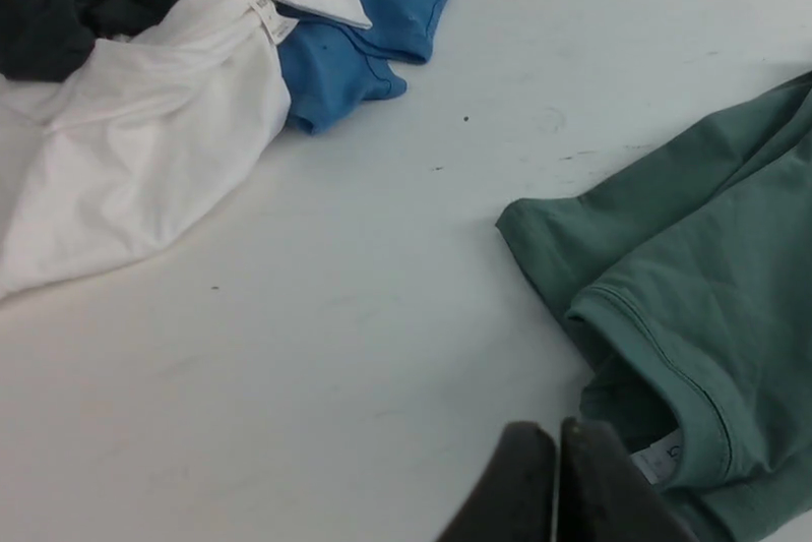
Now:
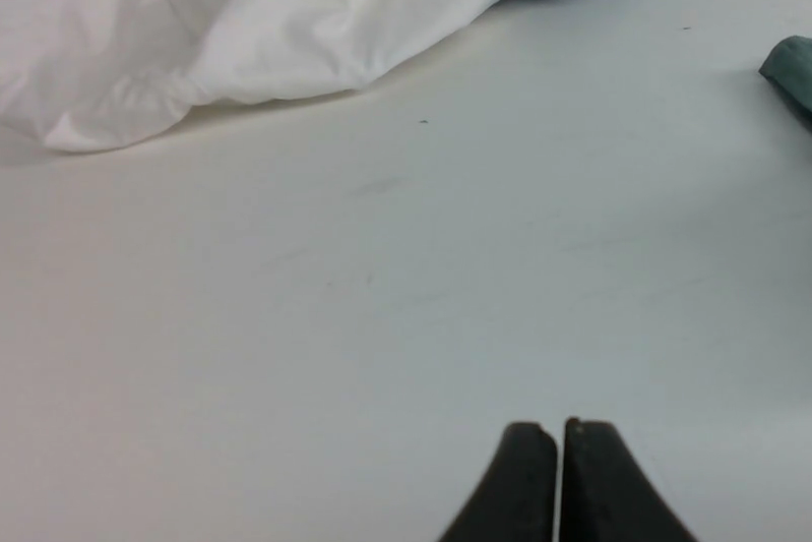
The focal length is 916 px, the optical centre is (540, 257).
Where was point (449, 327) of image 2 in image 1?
[255, 515]
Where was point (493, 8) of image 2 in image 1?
[270, 146]
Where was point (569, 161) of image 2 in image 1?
[343, 328]
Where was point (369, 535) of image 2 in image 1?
out of view
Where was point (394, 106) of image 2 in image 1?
[187, 271]
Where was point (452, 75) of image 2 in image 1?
[236, 230]
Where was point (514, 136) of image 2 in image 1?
[296, 303]
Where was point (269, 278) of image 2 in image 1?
[98, 477]
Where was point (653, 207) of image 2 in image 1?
[412, 376]
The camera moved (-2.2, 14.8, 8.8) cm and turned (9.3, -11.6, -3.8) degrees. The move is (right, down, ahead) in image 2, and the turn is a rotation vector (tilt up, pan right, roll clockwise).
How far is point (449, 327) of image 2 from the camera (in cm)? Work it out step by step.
Same point in image 1: (255, 515)
Lens distortion: small
Without the rotation = (255, 515) rotated by (-9.3, 11.6, 3.8) degrees = (417, 655)
Disparity in y = 655 - 327 = 328 px
Pixels from centre = 655 - 257 = 398 px
Depth = (focal length · move down - pixels from centre · move ahead) / disparity = (916 · 14.8 - 398 · 8.8) / 328 = (13556.8 - 3502.4) / 328 = 10054.4 / 328 = 30.7 cm
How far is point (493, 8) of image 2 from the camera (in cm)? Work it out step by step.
Same point in image 1: (270, 146)
Lens distortion: small
Without the rotation = (270, 146) rotated by (-9.3, 11.6, 3.8) degrees = (467, 286)
Disparity in y = 286 - 8 = 278 px
Pixels from centre = 286 - 257 = 29 px
Depth = (focal length · move down - pixels from centre · move ahead) / disparity = (916 · 14.8 - 29 · 8.8) / 278 = (13556.8 - 255.2) / 278 = 13301.6 / 278 = 47.8 cm
